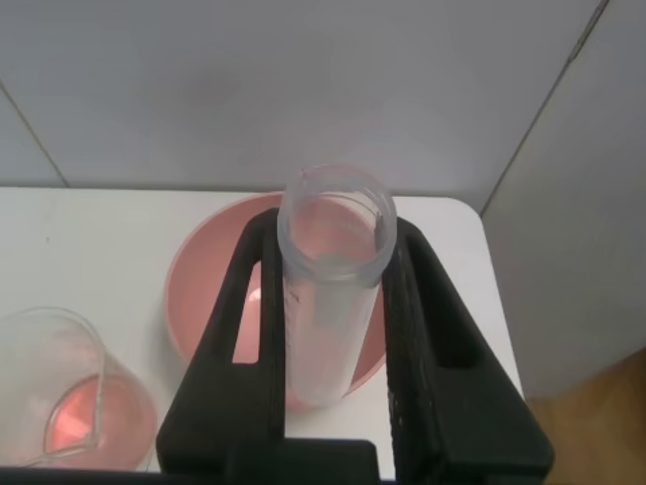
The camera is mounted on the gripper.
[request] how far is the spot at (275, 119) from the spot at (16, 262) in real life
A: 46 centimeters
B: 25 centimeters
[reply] B
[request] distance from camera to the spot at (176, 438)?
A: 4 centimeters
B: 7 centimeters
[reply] B
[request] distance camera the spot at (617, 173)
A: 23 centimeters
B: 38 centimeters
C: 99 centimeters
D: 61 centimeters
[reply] B
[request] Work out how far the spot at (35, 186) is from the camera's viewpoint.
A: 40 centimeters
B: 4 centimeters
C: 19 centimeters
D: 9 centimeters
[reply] A
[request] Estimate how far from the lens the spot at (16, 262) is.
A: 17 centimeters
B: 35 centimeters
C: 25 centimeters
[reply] B
